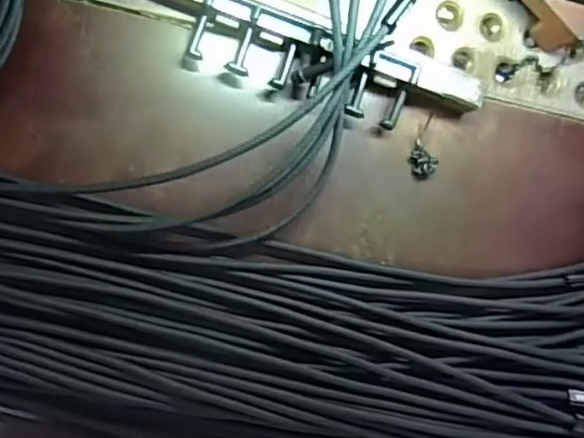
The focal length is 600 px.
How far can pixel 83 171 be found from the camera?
0.278 m

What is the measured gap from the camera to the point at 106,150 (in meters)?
0.279

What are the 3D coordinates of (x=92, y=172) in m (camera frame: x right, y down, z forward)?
(-0.095, -0.022, 0.279)

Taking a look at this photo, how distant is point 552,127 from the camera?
330 millimetres

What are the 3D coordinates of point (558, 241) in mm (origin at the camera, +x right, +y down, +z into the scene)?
(143, 12, 332)

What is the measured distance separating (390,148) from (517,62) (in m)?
0.084

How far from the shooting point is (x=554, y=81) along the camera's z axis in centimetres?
32.7

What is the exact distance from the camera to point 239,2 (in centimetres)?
26.9

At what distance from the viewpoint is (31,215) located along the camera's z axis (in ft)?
0.871

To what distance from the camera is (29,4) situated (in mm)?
270

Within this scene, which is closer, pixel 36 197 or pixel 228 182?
pixel 36 197

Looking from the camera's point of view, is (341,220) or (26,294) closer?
(26,294)

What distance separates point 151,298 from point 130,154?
0.069 metres

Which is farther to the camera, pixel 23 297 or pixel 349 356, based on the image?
pixel 349 356

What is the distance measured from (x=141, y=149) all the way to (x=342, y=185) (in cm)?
10.2

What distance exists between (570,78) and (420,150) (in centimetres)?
9.5

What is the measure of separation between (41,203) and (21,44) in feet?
0.252

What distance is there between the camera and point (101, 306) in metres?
0.277

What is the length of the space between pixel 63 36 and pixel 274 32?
0.322 feet

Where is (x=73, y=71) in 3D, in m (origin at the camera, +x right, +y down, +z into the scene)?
(-0.103, -0.070, 0.275)

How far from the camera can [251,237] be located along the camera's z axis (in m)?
0.288
